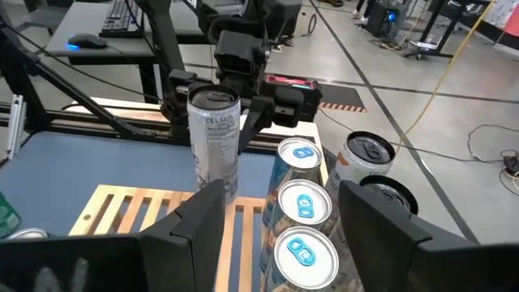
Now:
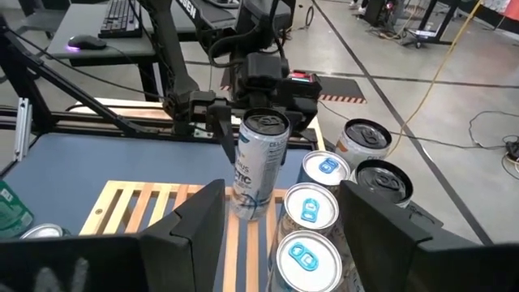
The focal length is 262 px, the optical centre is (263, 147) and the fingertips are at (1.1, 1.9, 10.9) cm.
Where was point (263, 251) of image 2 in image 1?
[257, 251]
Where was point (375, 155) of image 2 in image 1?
[377, 170]
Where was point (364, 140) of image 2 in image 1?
[366, 154]
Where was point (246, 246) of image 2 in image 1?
[241, 246]
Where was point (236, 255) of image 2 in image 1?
[230, 255]
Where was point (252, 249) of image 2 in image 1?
[246, 249]
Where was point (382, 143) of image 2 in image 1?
[385, 158]
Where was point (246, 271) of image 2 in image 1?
[239, 270]
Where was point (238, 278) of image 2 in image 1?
[231, 277]
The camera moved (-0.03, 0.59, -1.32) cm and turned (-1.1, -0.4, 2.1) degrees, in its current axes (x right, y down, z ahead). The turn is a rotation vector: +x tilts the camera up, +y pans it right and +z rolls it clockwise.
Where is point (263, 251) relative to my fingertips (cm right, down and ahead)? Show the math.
In image 1: (257, 251)
Lens distortion: small
With the camera's turn undone = (257, 251) rotated by (1.1, 0.4, -2.1) degrees = (263, 245)
Shift in y = 245 − 251 = -6 px, too small to triangulate
Depth by eye ≈ 34.7 cm
Right of the camera ≈ 0.1 cm
Down from the camera ≈ 14.0 cm
Offset = (right, down, depth) − fingertips = (0.1, 14.0, 34.7) − (1.1, 1.9, 10.9) = (-1.0, 12.1, 23.8) cm
Would the fingertips close on that exact spot? no
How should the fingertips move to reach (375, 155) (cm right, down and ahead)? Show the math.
In image 1: (377, 170)
Lens distortion: small
With the camera's turn undone = (377, 170) rotated by (1.1, 0.4, -2.1) degrees = (380, 161)
Shift in y = 161 − 155 = 6 px, too small to triangulate
Depth by eye ≈ 28.0 cm
Right of the camera = (x − centre x) × depth / focal length = (375 − 263) × 28.0 / 262 = 12.0 cm
Down from the camera = (y − centre y) × depth / focal length = (155 − 147) × 28.0 / 262 = 0.9 cm
Offset = (right, down, depth) − fingertips = (12.0, 0.9, 28.0) − (1.1, 1.9, 10.9) = (10.9, -1.0, 17.1) cm
Would the fingertips close on that exact spot? no
